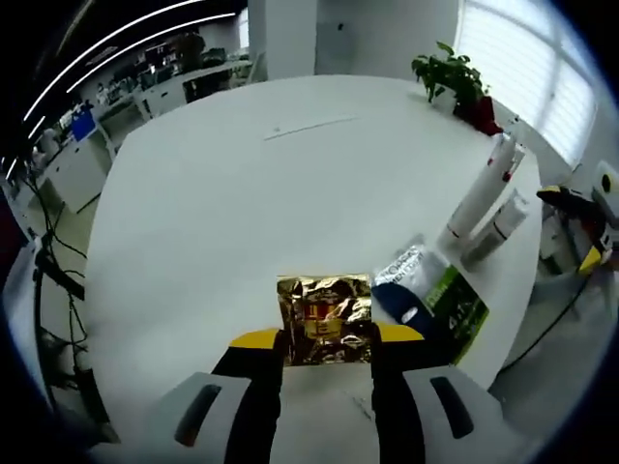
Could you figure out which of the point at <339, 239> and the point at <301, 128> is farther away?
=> The point at <301, 128>
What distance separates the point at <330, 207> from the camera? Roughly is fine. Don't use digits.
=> Eleven inches
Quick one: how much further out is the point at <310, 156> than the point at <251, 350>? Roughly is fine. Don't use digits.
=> Eleven inches
